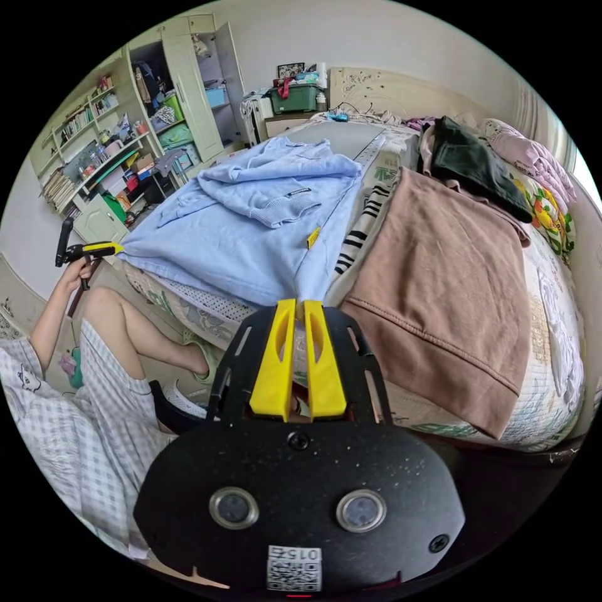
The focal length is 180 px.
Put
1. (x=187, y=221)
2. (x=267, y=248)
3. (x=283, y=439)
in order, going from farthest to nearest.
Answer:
(x=187, y=221) > (x=267, y=248) > (x=283, y=439)

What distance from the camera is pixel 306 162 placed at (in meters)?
0.30

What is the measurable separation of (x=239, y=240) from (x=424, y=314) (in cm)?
25.8

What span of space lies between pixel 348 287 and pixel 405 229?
123mm

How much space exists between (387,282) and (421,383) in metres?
0.11

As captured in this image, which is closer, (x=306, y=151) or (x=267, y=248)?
(x=267, y=248)

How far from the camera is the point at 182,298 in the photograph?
0.946 feet

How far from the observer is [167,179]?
3.860 feet

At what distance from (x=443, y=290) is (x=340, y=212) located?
19.8cm

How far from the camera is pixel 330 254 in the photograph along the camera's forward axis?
22.2cm

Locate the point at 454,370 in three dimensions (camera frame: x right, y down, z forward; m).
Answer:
(0.148, 0.063, 0.128)

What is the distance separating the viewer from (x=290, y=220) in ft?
0.83

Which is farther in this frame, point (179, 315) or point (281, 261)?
point (179, 315)

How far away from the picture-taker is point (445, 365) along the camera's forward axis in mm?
134

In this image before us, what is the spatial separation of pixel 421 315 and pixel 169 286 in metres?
0.39

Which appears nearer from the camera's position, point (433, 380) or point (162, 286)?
point (433, 380)

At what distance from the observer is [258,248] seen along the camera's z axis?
236 millimetres

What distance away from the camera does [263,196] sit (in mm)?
286

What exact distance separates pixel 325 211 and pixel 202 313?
27.0 centimetres

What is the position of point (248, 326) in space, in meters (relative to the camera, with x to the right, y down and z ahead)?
(-0.030, 0.011, 0.095)

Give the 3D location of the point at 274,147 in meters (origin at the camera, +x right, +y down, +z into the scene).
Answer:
(-0.103, -0.587, 0.499)

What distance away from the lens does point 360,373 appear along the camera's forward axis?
7.1 cm

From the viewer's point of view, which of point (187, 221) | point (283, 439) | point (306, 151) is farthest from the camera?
point (306, 151)
